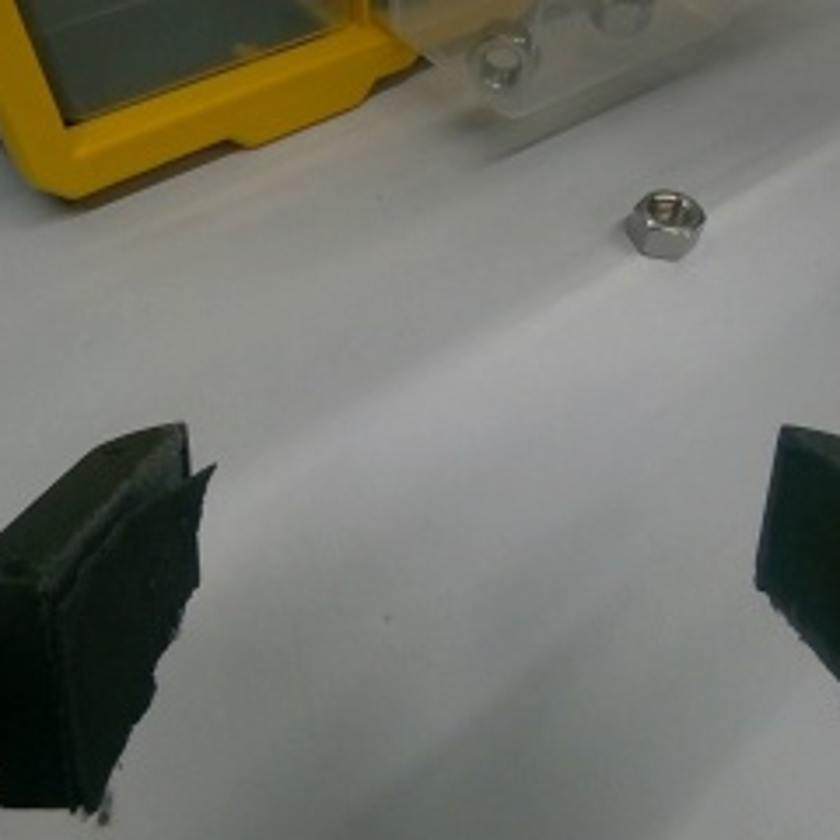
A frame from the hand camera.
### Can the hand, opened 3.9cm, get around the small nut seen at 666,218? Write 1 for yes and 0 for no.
1

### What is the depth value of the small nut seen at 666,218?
Looks like 26.0cm.

